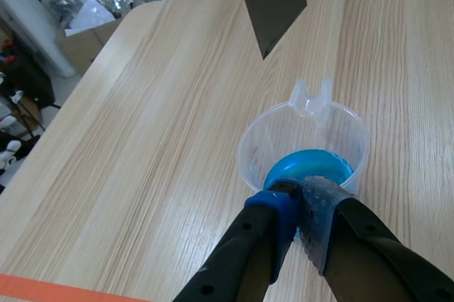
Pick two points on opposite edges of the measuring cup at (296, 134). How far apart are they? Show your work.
Physical span ≈ 9.0 cm
Endpoints: (243, 133), (368, 136)
Apparent span = √((368 − 243)² + (136 − 133)²) = 125 px
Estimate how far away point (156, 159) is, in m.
0.378
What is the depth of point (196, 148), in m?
0.372
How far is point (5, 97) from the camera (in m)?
1.590
